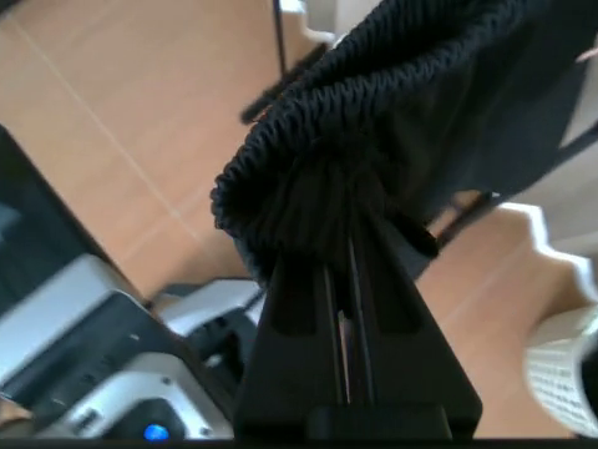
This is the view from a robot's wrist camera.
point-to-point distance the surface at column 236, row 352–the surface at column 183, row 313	16 centimetres.
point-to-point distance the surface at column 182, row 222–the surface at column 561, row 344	111 centimetres.
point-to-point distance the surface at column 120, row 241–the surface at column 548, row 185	130 centimetres.
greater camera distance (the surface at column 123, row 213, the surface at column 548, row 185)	The surface at column 123, row 213.
